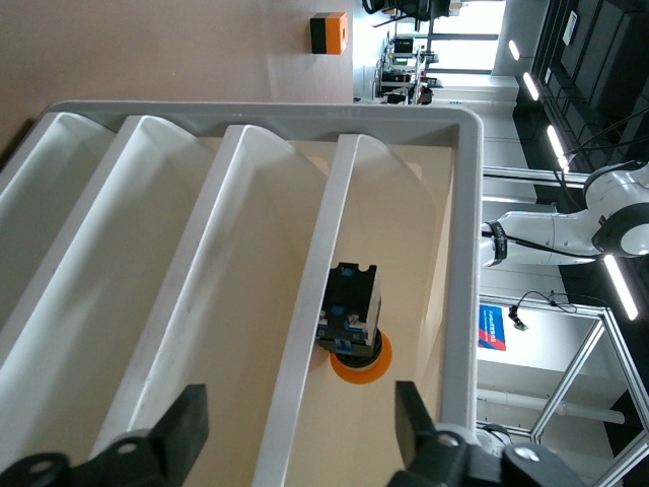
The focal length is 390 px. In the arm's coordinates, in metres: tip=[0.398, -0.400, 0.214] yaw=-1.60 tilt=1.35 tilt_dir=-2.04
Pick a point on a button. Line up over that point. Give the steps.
Button: at (352, 329)
Going straight down, the gripper lands at: (166, 370)
Gap right in the image ≈ 0.034 m
Gap up in the image ≈ 0.011 m
Image right, in the arm's axes = (cos(yaw), sin(yaw)) = (cos(-1.60), sin(-1.60)) = (-0.029, -1.000)
Image up, in the arm's axes = (-sin(yaw), cos(yaw)) = (1.000, -0.029)
Move = gap right * image right + gap up * image up = 0.034 * (-0.029, -1.000) + 0.011 * (1.000, -0.029) = (0.010, -0.034) m
Goal = tip + move = (0.398, -0.400) + (0.010, -0.034) = (0.408, -0.434) m
Distance to move = sqrt(0.010^2 + (-0.034)^2) = 0.035 m
Already lined up (within 0.02 m)? 0.035 >= 0.02, so no
